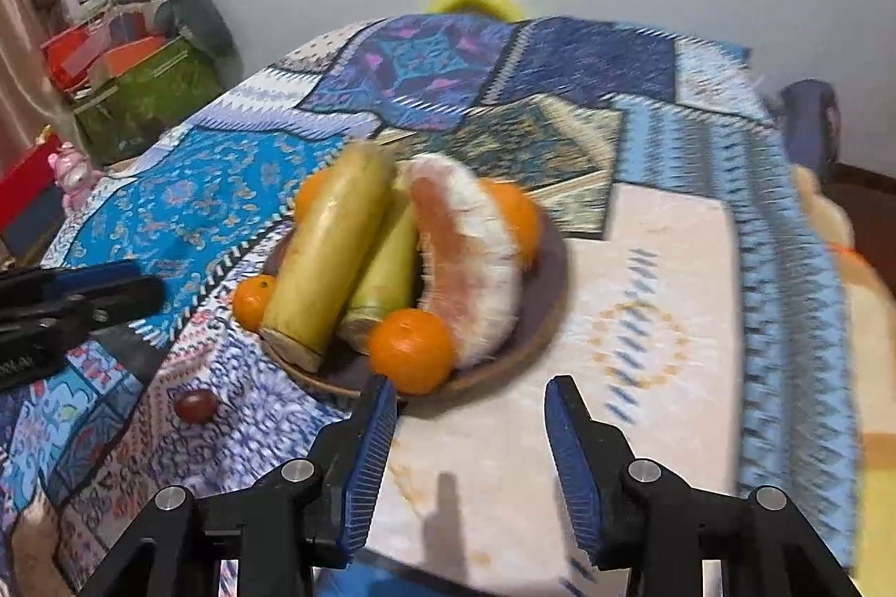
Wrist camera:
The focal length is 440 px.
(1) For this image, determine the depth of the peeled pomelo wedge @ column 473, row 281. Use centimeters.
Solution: Around 19.6 centimeters
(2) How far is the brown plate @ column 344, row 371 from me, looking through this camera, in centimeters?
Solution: Around 20.7 centimeters
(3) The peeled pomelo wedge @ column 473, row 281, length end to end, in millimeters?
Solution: Around 94 millimeters
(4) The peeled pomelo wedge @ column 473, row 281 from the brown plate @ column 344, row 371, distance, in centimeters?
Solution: Around 7.8 centimeters
